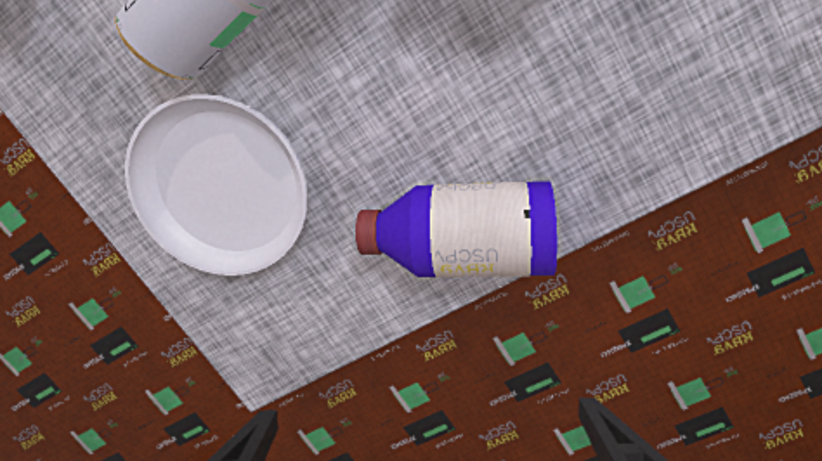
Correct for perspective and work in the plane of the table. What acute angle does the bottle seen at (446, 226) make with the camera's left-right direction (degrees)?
5 degrees
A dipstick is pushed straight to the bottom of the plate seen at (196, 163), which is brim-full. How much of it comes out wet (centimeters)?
1.4 cm
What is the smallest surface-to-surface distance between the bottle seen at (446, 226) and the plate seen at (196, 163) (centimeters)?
4.1 cm
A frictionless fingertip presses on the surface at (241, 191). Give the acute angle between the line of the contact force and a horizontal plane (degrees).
90 degrees
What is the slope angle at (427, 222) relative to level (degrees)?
31 degrees
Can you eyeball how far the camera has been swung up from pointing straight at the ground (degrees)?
24 degrees
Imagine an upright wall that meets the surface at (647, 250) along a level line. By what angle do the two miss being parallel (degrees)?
90 degrees
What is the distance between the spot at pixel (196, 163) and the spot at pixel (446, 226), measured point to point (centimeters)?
19.5 cm
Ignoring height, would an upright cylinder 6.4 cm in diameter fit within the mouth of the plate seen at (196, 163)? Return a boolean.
true
